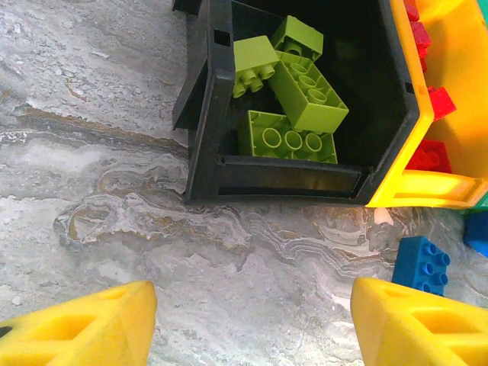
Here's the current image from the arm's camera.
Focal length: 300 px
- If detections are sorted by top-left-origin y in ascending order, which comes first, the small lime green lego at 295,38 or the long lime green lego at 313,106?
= the small lime green lego
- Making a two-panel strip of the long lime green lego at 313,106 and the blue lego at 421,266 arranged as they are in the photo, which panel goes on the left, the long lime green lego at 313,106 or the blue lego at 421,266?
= the long lime green lego
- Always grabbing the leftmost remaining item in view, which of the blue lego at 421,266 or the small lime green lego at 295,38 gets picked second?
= the blue lego
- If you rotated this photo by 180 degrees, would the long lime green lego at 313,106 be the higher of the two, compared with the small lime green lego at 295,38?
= yes
